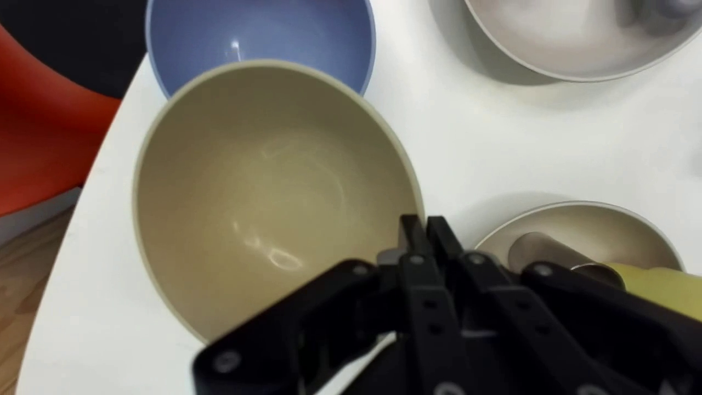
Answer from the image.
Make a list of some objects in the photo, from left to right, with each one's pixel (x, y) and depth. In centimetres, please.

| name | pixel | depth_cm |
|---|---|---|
| orange chair | [53, 128] | 59.3 |
| blue bowl | [186, 39] | 31.0 |
| metal cup | [531, 247] | 34.8 |
| yellow cloth | [679, 291] | 30.1 |

